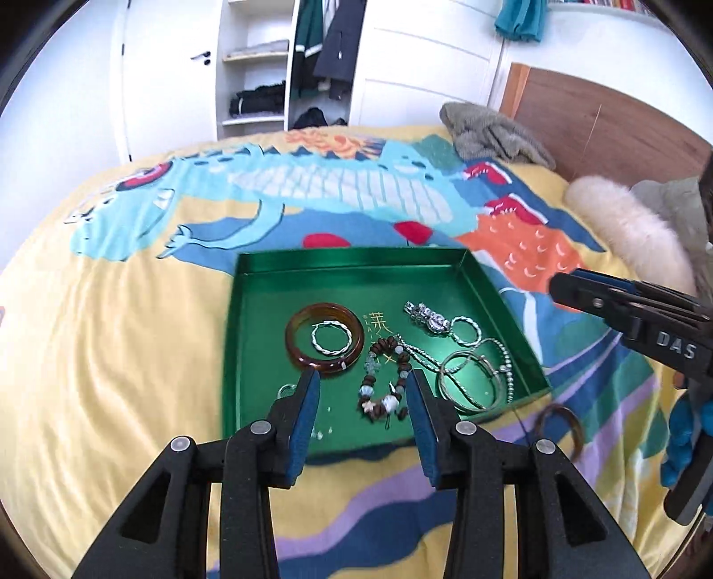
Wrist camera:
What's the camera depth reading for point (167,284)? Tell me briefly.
Its depth is about 28.0 cm.
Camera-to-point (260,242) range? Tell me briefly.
Approximately 34.9 cm.
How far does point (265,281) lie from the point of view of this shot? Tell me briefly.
30.6 cm from the camera.
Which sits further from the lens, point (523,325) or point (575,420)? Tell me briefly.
point (523,325)
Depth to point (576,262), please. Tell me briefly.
Point (576,262) sits about 34.1 cm away.
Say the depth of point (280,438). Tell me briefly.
About 7.4 cm.
